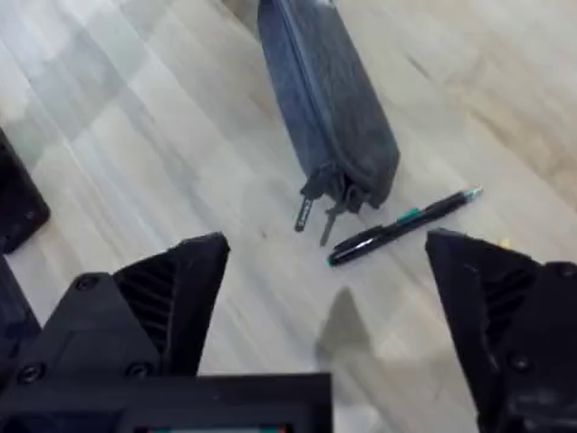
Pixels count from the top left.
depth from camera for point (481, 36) about 38.3 centimeters
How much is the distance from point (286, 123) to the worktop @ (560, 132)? about 23.0 centimeters
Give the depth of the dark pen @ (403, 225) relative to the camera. about 36.8 centimeters
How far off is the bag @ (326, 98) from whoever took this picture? about 31.9 centimeters
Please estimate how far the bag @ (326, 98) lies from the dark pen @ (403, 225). about 12.7 centimeters
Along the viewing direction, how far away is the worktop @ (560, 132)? about 34.8 centimeters
